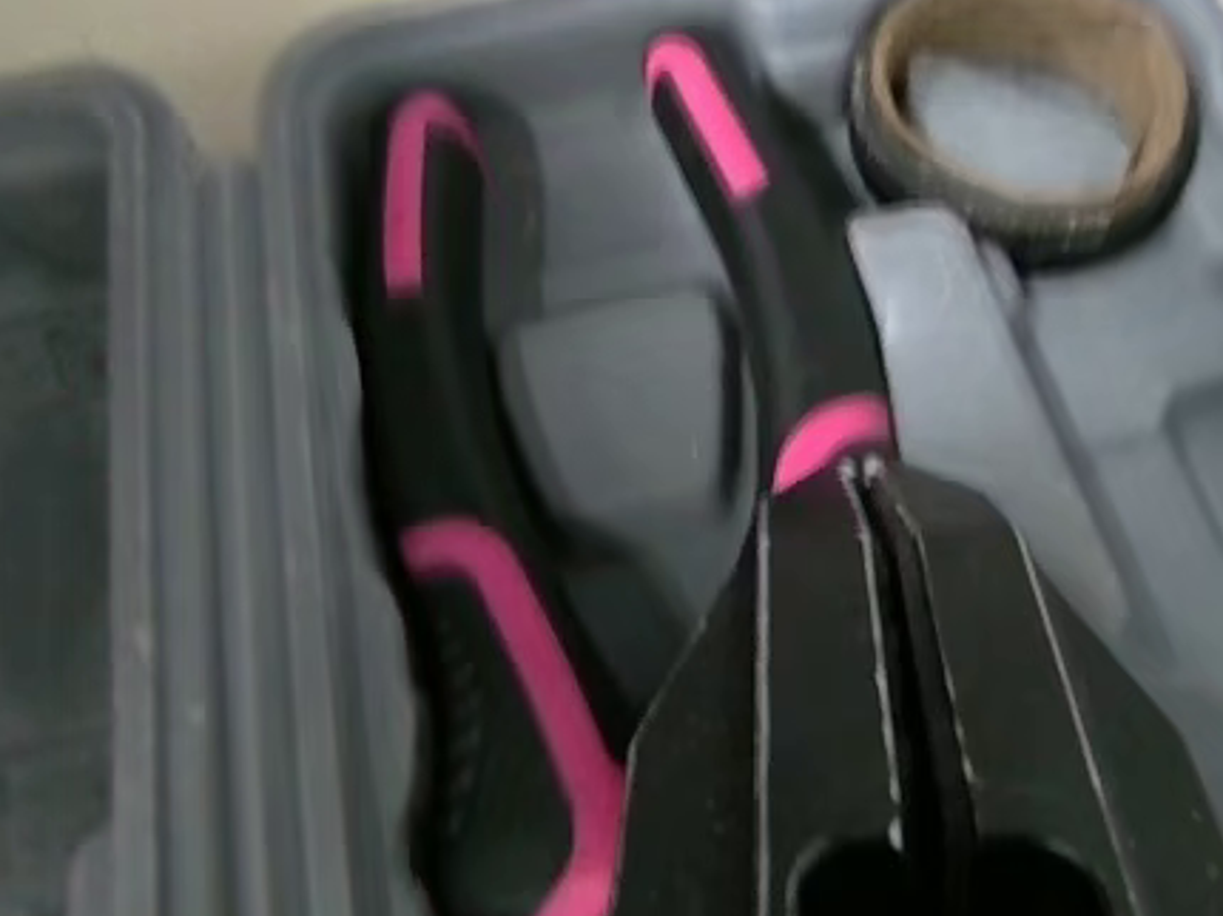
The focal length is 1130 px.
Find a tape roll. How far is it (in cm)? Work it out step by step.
Position in the image: (1025, 15)
Edge pixels: (870, 33), (1186, 179)
Apparent size = sqrt((1186 - 870)^2 + (179 - 33)^2) = 348 px
Physical size ≈ 4.1 cm
Depth = focal length * physical size / apparent size = 1130 * 4.1 / 348 = 13.3 cm
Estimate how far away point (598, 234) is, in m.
0.133
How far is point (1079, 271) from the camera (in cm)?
12.6
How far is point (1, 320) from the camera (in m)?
0.128
